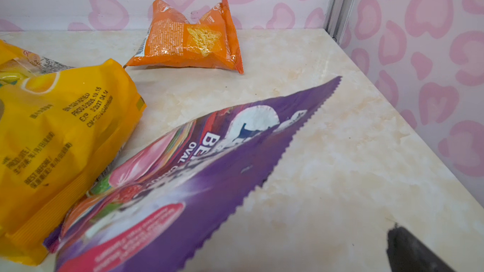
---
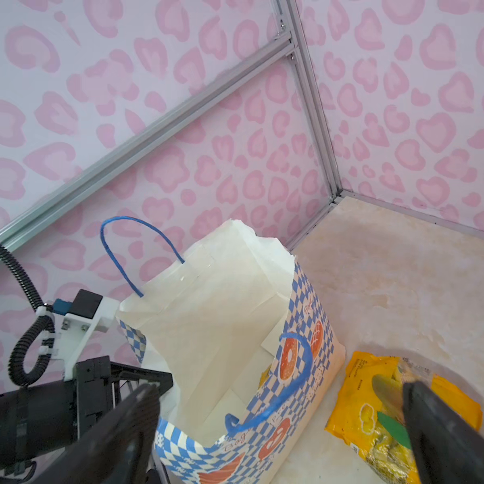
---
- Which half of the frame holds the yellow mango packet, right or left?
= right
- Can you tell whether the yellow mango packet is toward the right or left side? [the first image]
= left
